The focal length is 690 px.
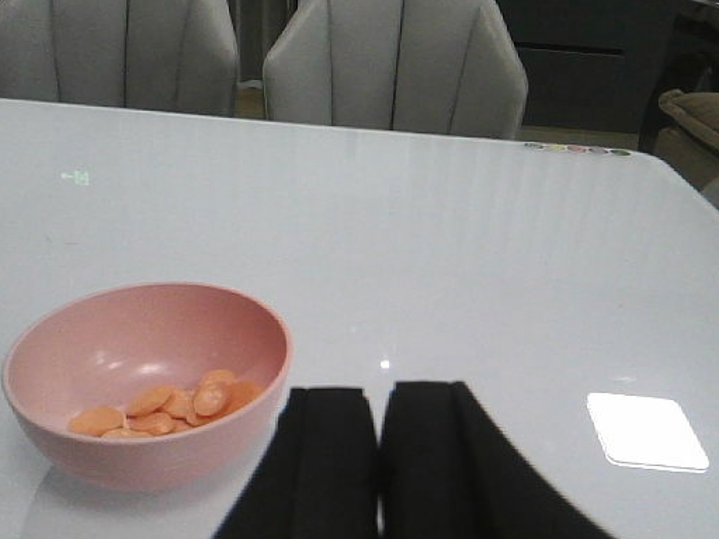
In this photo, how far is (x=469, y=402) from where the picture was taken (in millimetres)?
114

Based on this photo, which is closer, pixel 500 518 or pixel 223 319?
pixel 500 518

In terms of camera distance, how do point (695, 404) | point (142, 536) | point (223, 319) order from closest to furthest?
point (142, 536), point (223, 319), point (695, 404)

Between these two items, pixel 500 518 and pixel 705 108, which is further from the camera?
pixel 705 108

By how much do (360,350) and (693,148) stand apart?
3.773 feet

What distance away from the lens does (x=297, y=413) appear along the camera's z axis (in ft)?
0.372

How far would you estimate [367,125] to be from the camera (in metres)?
1.284

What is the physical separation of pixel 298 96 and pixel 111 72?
1.268 feet

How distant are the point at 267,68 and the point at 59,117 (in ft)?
1.398

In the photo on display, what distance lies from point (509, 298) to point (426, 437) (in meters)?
0.435

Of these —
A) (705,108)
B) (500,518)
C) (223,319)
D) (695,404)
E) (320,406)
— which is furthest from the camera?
(705,108)

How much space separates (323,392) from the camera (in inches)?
4.70

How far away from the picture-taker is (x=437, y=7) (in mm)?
1226

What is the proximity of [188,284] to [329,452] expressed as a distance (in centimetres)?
31.5

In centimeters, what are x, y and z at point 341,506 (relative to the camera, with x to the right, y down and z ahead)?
(-0.2, 3.1, 9.1)

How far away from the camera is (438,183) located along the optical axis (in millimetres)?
733

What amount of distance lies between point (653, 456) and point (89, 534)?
291 millimetres

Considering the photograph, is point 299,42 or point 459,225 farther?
point 299,42

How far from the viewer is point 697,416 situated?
1.375ft

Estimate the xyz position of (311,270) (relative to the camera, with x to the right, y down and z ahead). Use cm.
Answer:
(-3.8, 0.1, 54.8)

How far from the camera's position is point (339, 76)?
1250 millimetres

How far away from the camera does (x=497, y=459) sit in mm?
95

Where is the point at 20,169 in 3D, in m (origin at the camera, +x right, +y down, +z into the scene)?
(-0.340, -0.101, 0.698)
